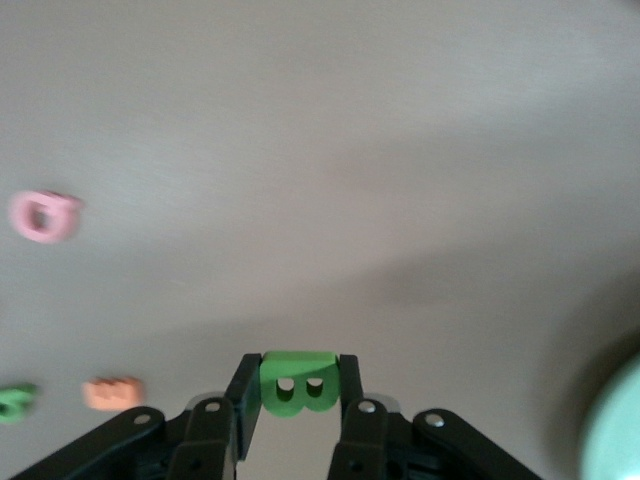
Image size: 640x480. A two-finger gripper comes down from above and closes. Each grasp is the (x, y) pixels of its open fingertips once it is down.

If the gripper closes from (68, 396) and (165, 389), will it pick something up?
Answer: Yes

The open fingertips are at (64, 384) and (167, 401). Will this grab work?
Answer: Yes

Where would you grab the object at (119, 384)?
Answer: [[112, 365], [121, 415]]

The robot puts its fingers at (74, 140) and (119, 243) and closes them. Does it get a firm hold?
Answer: No

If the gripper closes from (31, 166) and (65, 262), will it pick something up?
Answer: Yes

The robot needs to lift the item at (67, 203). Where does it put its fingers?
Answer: [[33, 174], [59, 255]]

